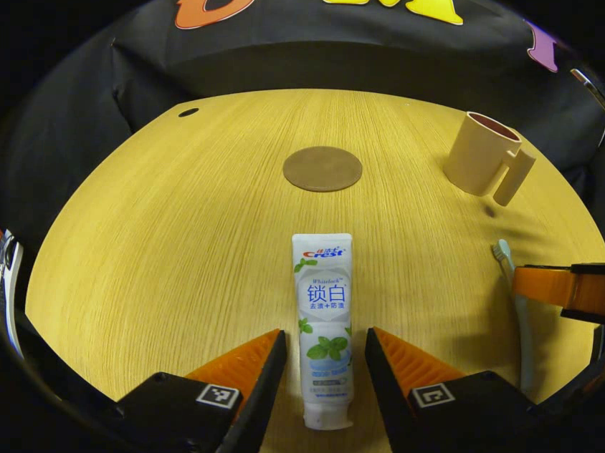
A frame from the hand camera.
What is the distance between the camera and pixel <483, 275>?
About 0.147 metres
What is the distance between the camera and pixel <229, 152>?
About 0.275 metres
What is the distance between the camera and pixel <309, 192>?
About 0.216 metres
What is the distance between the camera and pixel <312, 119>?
About 0.329 metres
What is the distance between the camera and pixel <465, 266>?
About 0.154 metres
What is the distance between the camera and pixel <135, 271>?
About 0.170 metres
